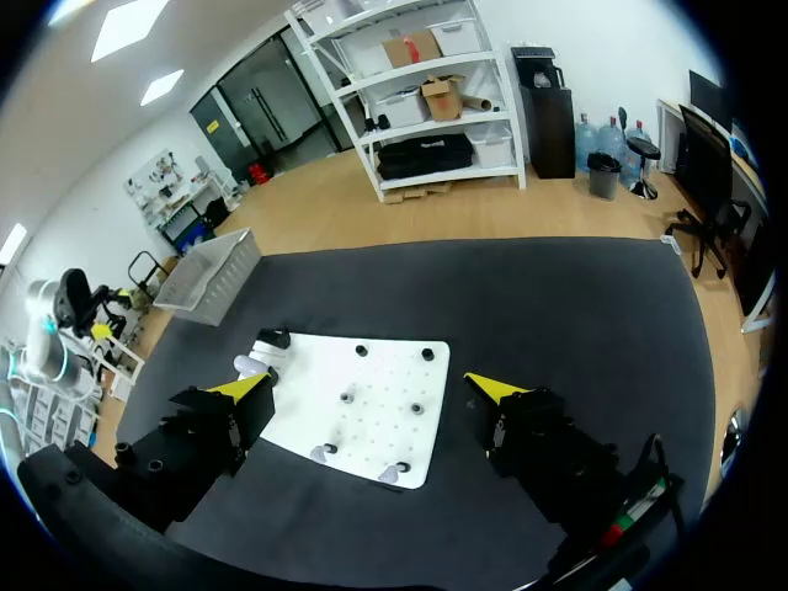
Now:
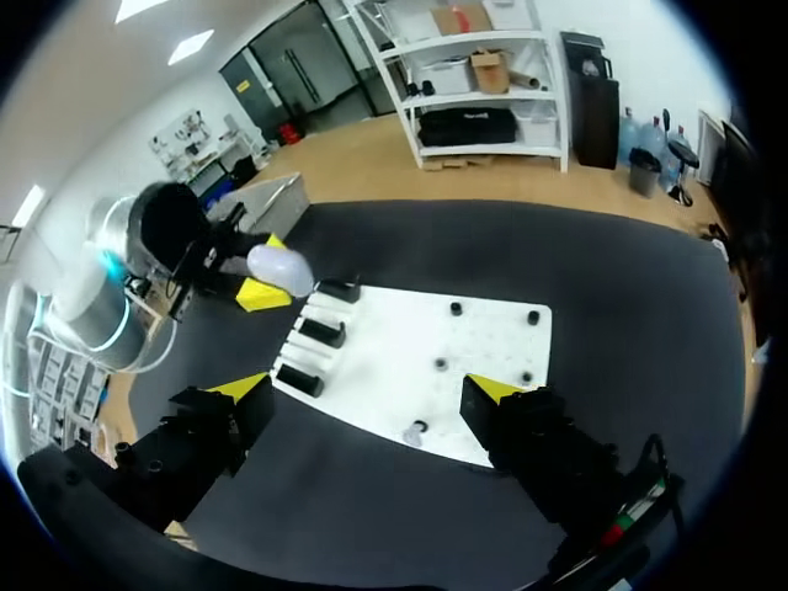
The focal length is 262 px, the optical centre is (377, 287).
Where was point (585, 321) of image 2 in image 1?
[486, 353]
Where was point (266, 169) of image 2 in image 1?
[237, 210]
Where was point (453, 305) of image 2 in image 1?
[358, 348]
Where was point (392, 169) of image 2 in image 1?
[355, 205]
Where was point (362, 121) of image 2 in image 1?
[327, 157]
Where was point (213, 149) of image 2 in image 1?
[186, 191]
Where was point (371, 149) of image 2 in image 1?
[335, 186]
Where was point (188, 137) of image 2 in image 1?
[162, 179]
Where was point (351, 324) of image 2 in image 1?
[283, 367]
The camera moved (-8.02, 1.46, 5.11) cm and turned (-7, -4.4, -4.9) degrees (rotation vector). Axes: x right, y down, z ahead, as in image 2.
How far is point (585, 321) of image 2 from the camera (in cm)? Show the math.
In image 1: (486, 353)
Lens distortion: too large to triangulate
Depth ≈ 19.9 cm
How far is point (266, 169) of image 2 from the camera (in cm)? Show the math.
In image 1: (237, 210)
Lens distortion: too large to triangulate
Depth ≈ 366.0 cm
